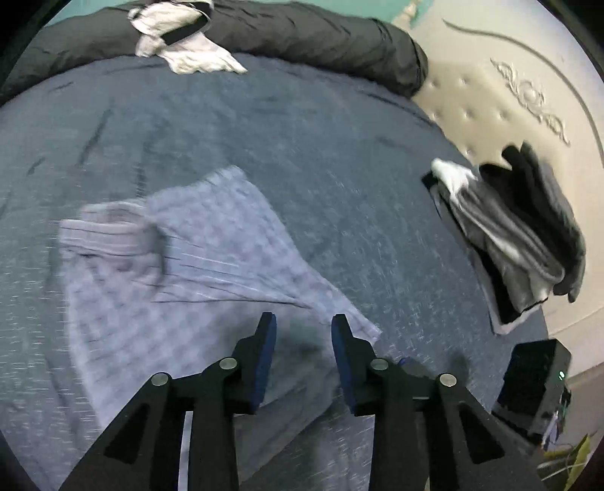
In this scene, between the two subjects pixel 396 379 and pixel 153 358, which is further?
pixel 153 358

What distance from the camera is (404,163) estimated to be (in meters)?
0.428

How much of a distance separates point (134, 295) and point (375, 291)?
0.227 meters

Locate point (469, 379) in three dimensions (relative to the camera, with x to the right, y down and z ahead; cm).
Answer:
(23.7, 17.5, 23.4)

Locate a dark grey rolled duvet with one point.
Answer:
(302, 34)

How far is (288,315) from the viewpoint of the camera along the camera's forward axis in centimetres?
18.9

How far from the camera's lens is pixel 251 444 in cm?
13.9

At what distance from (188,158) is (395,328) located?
304 millimetres

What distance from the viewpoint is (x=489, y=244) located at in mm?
297

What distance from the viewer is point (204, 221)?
19.3 centimetres

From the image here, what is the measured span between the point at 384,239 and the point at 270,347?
23.1 centimetres

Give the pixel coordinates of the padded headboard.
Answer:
[509, 94]

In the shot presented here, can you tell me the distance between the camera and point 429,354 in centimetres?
23.4

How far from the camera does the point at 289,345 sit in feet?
0.599

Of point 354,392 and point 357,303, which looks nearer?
point 354,392

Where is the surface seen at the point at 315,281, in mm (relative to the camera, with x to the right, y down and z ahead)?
(11, 22, 206)

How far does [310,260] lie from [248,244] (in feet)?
0.204

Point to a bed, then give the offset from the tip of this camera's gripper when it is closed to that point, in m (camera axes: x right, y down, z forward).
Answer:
(302, 143), offset (-0.001, -0.204, 0.190)

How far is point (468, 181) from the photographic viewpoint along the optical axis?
1.089 ft

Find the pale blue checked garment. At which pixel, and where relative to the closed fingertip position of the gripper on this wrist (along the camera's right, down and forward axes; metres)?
(181,257), offset (-0.101, -0.034, 0.045)

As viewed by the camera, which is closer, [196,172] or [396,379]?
[396,379]
